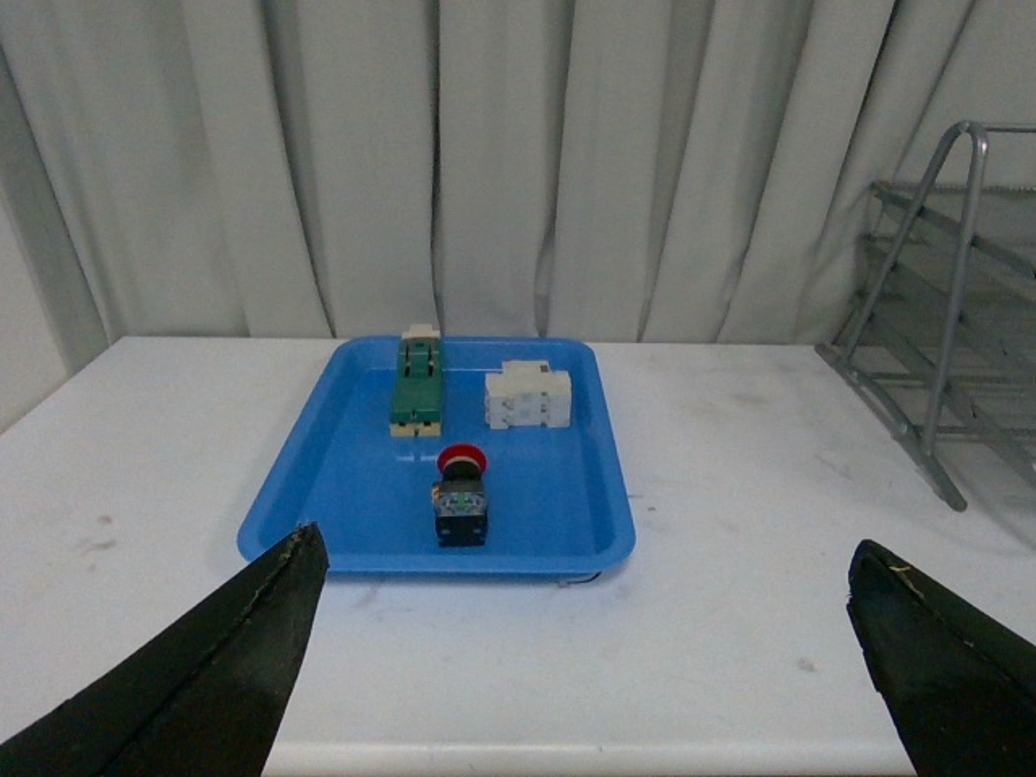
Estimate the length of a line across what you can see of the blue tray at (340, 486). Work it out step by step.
Actual span ≈ 26.3 cm
Edges: (282, 450), (618, 461)
Span in the image = sqrt((618 - 282)^2 + (461 - 450)^2) = 336 px
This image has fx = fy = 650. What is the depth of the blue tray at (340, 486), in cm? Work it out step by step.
Depth = focal length * actual span / span in the image = 650 * 26.3 / 336 = 50.9 cm
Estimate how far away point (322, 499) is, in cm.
50.5
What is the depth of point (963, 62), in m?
0.570
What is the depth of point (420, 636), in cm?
39.7
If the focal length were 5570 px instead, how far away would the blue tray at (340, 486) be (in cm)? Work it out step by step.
Depth = focal length * actual span / span in the image = 5570 * 26.3 / 336 = 436.0 cm
